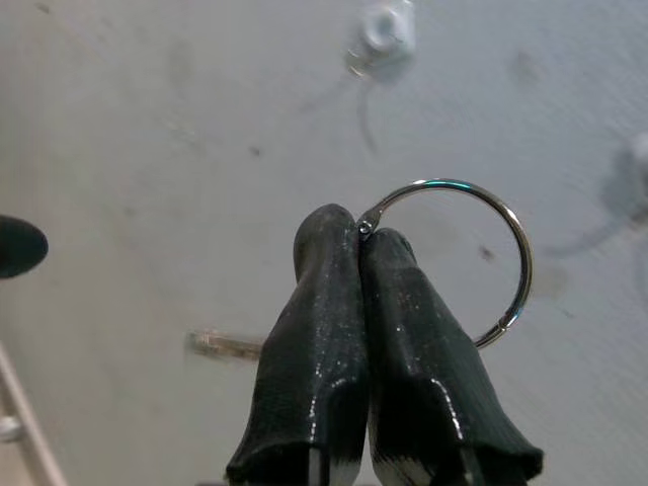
Q: Looking at this photo, what's the depth of the spot at pixel x=414, y=70? Round it.
A: Approximately 0.31 m.
Q: How far is the spot at pixel x=341, y=110 located from the spot at pixel x=394, y=301? Round it.
A: Close to 0.31 m.
Q: ok so the spot at pixel x=7, y=376 and the spot at pixel x=606, y=343, which one is further away from the camera in this shot
A: The spot at pixel x=7, y=376 is farther.
Q: Who is nearer to the camera, the spot at pixel x=161, y=37 or the spot at pixel x=244, y=175?
A: The spot at pixel x=244, y=175, by the look of it.
Q: the depth at the spot at pixel x=341, y=110? Round it.
A: 0.35 m from the camera.
Q: If I'm looking through this camera, how far away is the spot at pixel x=394, y=301? Round it.
A: About 0.07 m from the camera.
